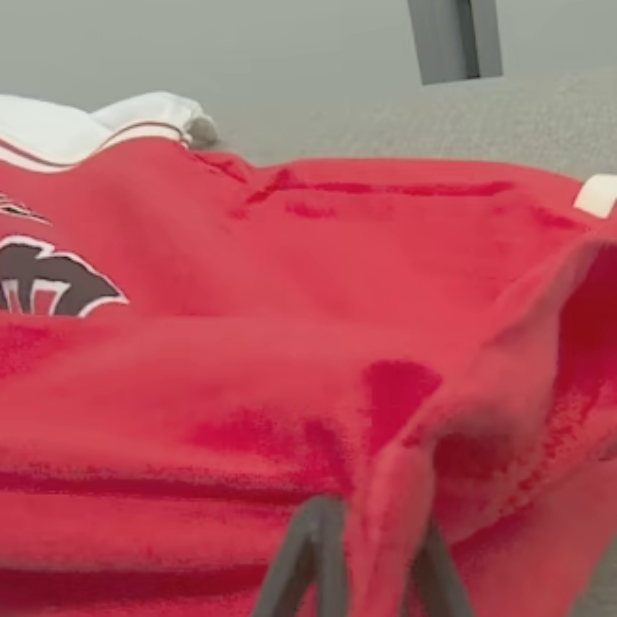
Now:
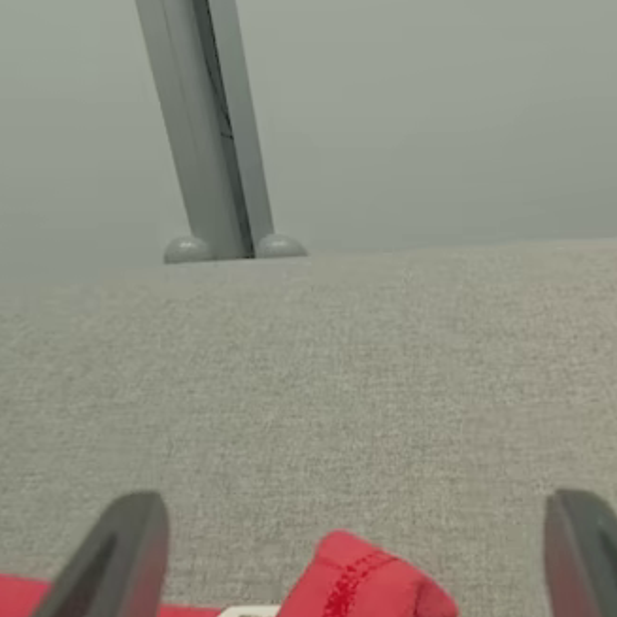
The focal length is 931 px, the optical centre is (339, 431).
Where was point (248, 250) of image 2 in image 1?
hidden
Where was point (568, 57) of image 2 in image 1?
out of view
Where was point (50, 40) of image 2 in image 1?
out of view
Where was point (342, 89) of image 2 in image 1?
out of view
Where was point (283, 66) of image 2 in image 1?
out of view
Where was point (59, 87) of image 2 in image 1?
out of view
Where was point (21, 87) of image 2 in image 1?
out of view
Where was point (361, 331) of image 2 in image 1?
out of view
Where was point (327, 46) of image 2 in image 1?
out of view
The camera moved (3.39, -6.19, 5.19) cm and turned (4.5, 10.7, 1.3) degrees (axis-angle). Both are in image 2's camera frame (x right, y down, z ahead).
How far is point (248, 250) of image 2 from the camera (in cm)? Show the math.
In image 1: hidden, so can't triangulate
Estimated depth ≈ 74.9 cm
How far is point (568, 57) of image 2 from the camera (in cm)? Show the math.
In image 1: out of view, so can't triangulate
Estimated depth ≈ 61.3 cm
